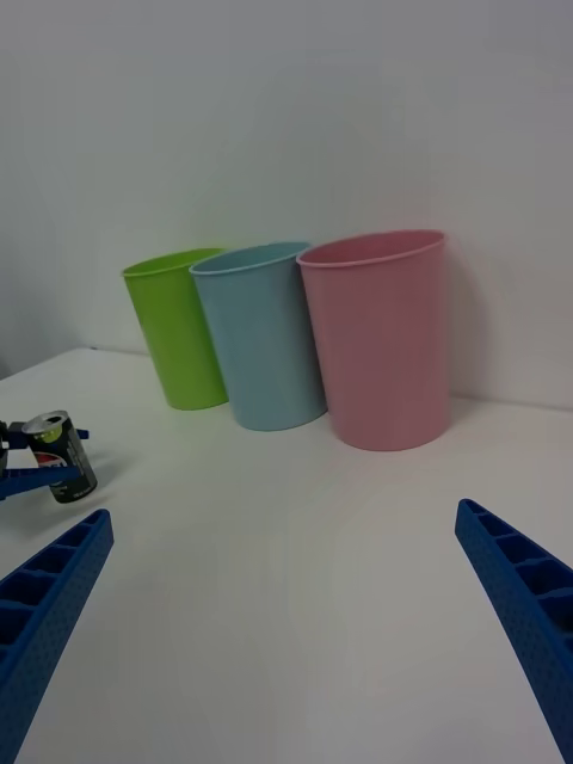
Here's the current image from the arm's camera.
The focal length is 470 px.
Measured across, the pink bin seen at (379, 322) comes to 13.4cm.
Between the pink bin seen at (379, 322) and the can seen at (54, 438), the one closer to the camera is the pink bin.
